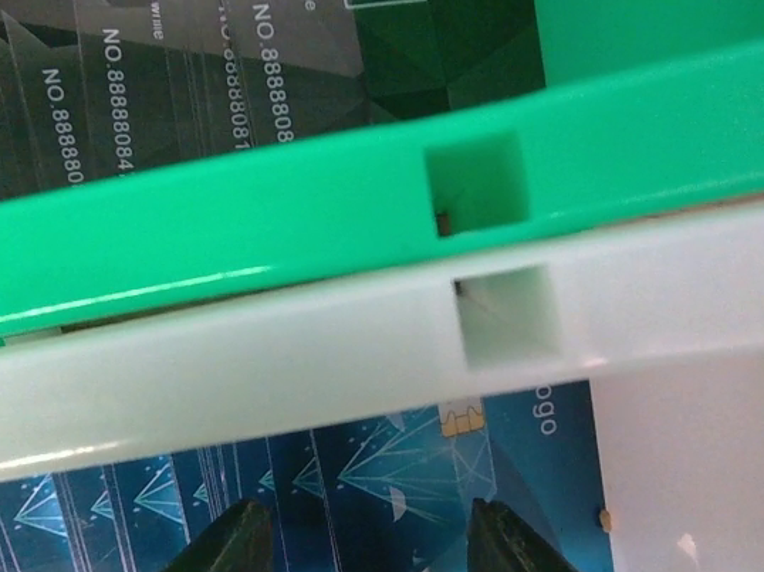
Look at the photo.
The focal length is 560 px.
Gust hitting the white bin seen at column 193, row 379 on its centre-facing side: would it move right or left in the photo?
left
If this photo were printed as a transparency, would the white bin seen at column 193, row 379 appear on the left or right when viewed face-up?
left
